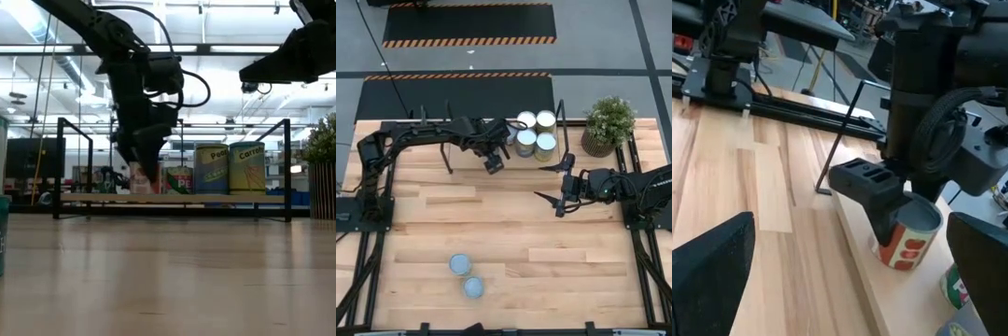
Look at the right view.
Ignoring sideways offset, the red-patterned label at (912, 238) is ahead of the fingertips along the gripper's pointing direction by 17 cm.
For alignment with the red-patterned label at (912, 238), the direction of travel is right.
